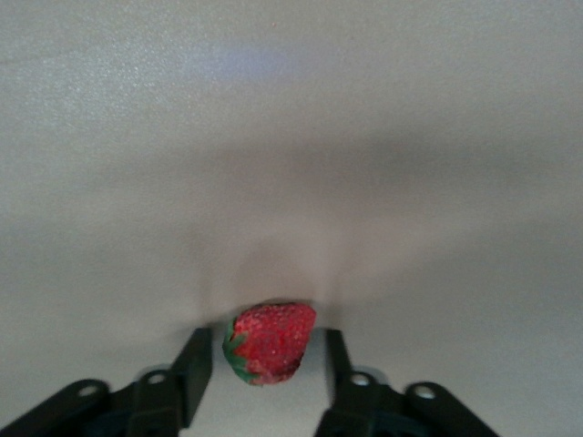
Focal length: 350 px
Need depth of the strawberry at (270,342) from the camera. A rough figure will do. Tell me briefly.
0.14 meters or so.
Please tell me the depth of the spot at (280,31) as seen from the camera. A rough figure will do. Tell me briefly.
About 0.12 meters from the camera.
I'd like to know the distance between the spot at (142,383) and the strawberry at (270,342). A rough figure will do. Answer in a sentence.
My estimate is 0.05 meters.
